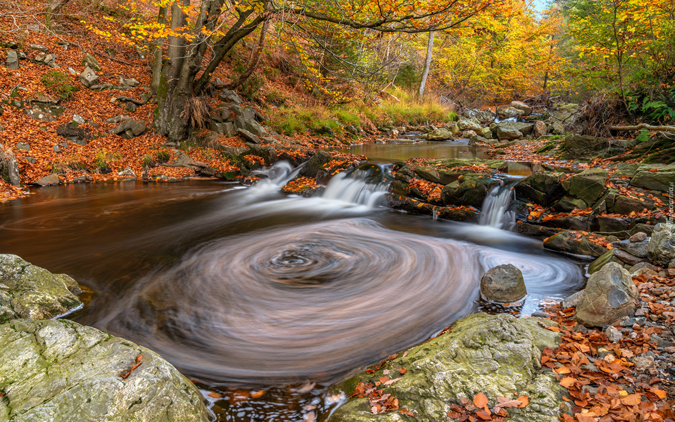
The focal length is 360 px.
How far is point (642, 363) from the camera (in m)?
2.531
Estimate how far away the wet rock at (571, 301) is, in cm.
406.2
